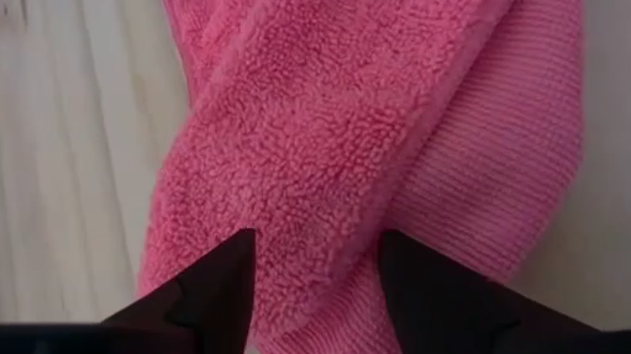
- nearest to cam (point (497, 14)|point (5, 276)): point (497, 14)
- estimated 3D distance, point (425, 14) to point (5, 276): 26cm
- point (8, 130) vs point (424, 4) closest: point (424, 4)
